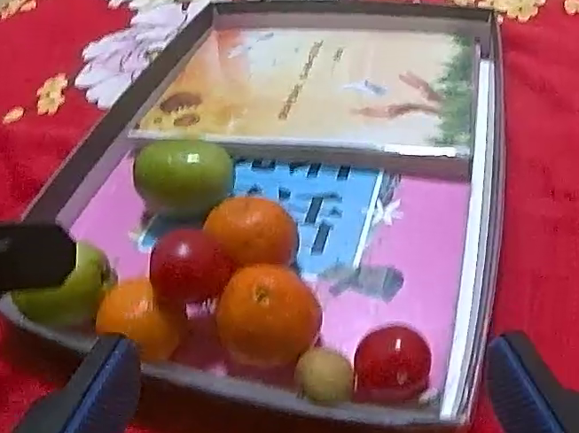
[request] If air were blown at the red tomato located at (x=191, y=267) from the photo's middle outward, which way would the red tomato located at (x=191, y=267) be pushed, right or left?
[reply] Left.
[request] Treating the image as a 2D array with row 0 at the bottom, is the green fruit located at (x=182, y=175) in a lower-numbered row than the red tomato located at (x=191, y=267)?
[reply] No.
